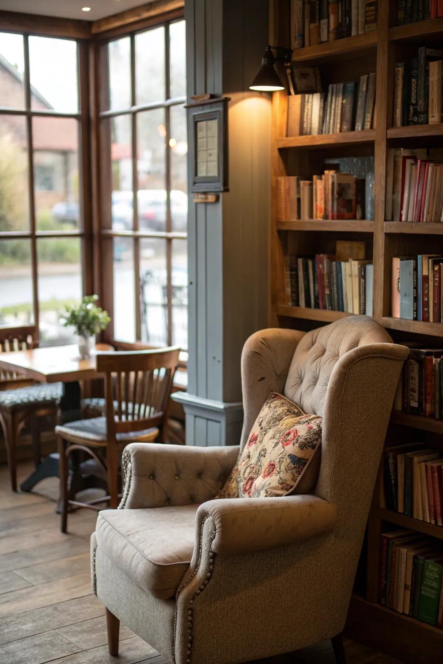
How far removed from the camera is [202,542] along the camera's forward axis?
2.38 meters

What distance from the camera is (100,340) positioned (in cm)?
551

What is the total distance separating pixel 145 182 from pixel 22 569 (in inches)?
95.9

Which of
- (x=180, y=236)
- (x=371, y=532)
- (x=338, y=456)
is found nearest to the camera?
(x=338, y=456)

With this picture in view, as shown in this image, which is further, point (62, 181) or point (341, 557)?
point (62, 181)

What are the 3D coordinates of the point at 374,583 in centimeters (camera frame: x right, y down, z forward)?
(56, 92, 299)

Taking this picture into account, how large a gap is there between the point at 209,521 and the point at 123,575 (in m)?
0.48

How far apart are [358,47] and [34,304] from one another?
3023 millimetres

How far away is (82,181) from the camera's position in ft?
17.8

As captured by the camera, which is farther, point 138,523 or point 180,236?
point 180,236

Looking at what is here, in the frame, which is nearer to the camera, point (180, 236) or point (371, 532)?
point (371, 532)

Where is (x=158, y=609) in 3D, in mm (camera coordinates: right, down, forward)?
(-191, 839, 2472)

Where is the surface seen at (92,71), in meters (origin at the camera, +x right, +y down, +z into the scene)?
(-0.83, -1.69, 5.29)

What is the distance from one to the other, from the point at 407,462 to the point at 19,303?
10.3 ft

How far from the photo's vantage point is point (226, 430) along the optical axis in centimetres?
340

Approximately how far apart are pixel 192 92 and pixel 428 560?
80.9 inches

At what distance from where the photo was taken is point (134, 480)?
291 centimetres

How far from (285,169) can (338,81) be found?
410 mm

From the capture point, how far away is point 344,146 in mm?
3351

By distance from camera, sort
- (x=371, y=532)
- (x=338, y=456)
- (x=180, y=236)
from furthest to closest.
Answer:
(x=180, y=236) > (x=371, y=532) > (x=338, y=456)

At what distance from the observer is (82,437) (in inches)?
155

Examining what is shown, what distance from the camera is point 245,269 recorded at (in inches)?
134

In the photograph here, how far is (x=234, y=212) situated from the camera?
333 centimetres
